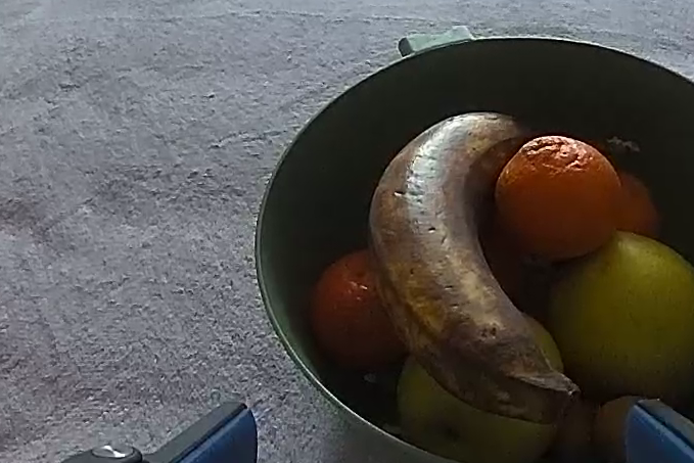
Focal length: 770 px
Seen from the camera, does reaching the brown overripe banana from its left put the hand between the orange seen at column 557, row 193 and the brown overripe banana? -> No.
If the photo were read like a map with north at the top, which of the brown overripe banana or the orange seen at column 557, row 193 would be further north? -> The orange.
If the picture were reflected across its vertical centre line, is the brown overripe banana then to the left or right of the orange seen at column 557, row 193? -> Right.
